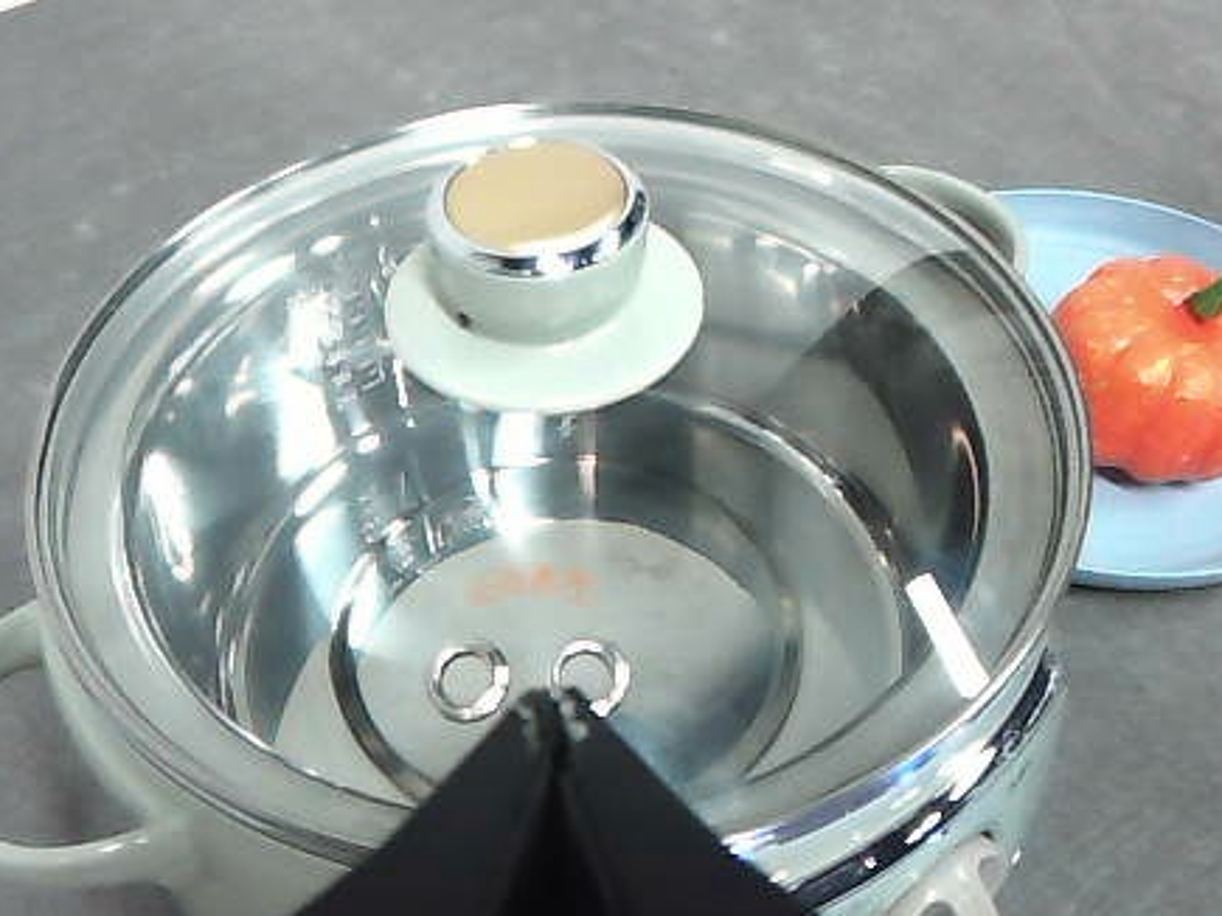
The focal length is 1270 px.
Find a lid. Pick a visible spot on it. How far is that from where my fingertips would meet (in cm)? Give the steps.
Where the fingertips would meet: pixel (551, 731), depth ≈ 13.3 cm
Lid: pixel (296, 507), depth ≈ 37.2 cm
Ahead = object depth - fingertip depth = 37.2 - 13.3 = 23.9 cm
Right of the fingertips ≈ -7.5 cm
Down from the fingertips ≈ -1.7 cm
Straight-line distance = sqrt(ahead^2 + right^2 + down^2) = sqrt(23.9^2 + (-7.5)^2 + (-1.7)^2) = 25.1 cm
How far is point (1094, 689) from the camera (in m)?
0.400
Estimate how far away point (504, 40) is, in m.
0.679
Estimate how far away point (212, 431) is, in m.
0.348
